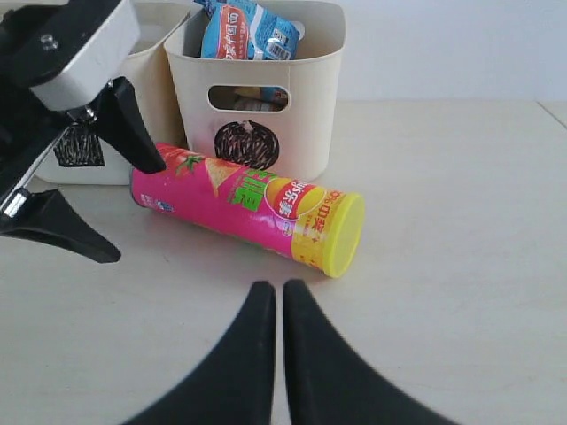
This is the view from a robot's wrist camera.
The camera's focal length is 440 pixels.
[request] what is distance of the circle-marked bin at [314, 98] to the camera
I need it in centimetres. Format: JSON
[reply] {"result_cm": 41.3}
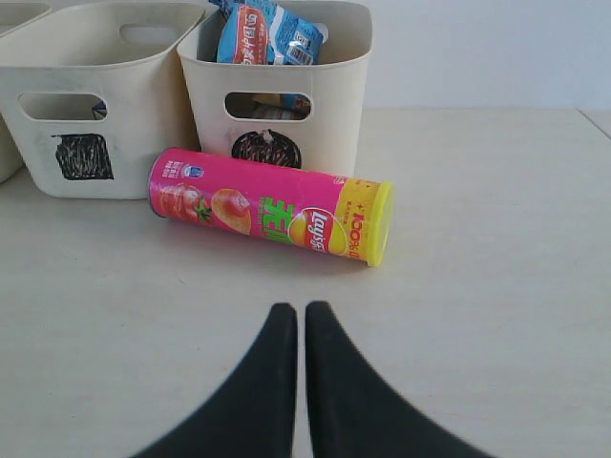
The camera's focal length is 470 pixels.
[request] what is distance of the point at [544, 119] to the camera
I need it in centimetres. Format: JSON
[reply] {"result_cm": 63.3}
